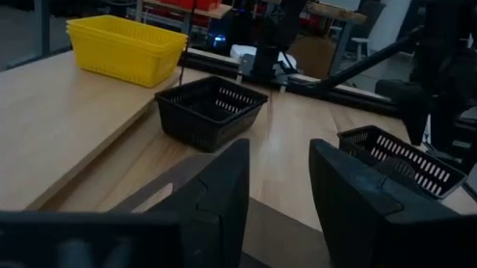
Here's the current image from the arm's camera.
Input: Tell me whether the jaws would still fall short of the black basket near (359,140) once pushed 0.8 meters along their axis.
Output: No
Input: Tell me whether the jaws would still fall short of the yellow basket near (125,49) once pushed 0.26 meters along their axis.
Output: Yes
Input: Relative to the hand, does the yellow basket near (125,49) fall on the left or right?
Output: Left
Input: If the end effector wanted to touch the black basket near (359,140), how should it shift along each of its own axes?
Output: 163 millimeters to the right, 184 millimeters down, 373 millimeters forward
